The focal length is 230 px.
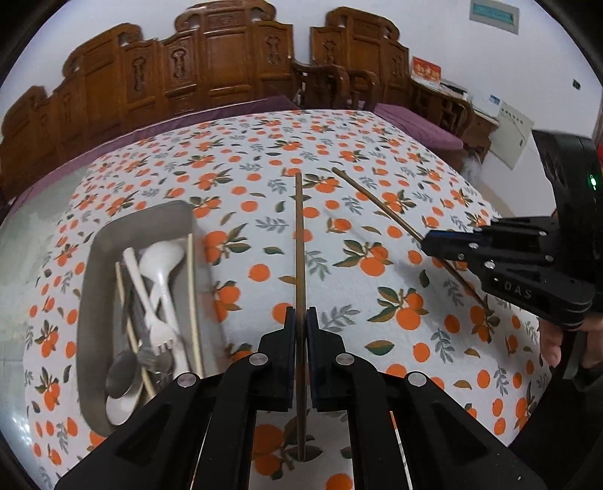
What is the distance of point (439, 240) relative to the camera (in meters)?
0.16

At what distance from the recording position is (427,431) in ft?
0.14

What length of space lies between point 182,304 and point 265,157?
0.28m

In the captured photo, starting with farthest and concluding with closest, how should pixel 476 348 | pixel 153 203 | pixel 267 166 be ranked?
pixel 267 166 → pixel 153 203 → pixel 476 348

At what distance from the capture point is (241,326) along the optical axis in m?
0.19

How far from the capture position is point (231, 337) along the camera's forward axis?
181 millimetres

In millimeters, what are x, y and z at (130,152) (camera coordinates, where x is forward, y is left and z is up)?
(404, 410, 252)

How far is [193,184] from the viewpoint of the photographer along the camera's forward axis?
0.31 meters

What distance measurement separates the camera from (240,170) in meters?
0.34

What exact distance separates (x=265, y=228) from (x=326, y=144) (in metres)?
0.26

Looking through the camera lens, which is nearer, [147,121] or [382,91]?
[147,121]

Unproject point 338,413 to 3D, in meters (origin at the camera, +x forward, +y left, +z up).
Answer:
(0.148, -0.029, -0.121)

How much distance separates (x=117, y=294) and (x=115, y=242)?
59mm

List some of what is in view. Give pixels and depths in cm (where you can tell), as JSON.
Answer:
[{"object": "worktop", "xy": [374, 213]}, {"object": "metal spoon", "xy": [121, 371], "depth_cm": 12.6}, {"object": "dark wooden chopstick", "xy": [300, 241], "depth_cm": 15.9}, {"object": "white fork", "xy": [151, 313], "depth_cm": 17.5}, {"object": "white spoon", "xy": [162, 260], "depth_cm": 20.1}]

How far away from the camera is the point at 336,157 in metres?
0.38

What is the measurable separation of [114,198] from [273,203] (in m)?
0.29

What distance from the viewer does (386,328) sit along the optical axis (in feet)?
0.64

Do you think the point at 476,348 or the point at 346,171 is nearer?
the point at 476,348
